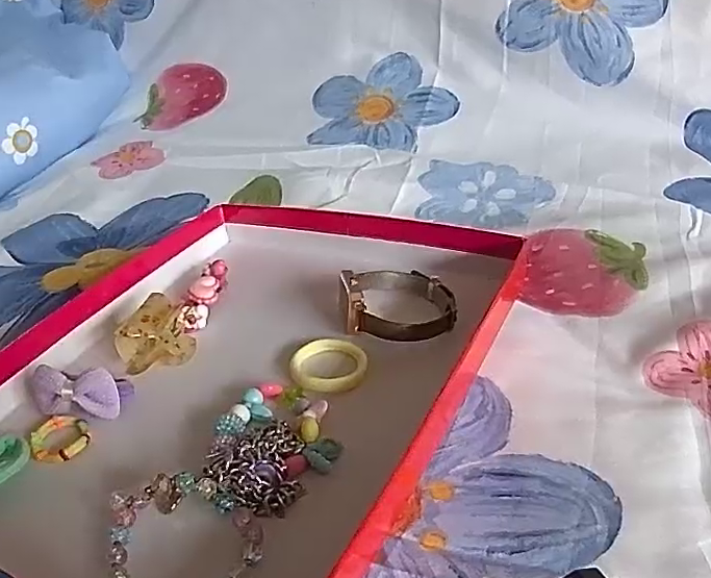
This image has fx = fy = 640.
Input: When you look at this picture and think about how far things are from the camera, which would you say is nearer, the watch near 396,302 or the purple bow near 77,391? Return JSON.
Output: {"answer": "purple bow"}
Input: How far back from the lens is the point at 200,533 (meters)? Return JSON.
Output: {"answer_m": 0.214}
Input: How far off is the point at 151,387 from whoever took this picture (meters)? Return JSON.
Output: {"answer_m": 0.299}
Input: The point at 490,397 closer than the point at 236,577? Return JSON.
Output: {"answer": false}
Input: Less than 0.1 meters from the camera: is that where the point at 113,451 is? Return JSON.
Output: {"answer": false}
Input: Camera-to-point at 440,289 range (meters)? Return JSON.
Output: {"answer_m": 0.341}
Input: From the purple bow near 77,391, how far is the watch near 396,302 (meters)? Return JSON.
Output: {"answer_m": 0.172}
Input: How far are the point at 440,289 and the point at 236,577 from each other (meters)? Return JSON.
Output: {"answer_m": 0.194}
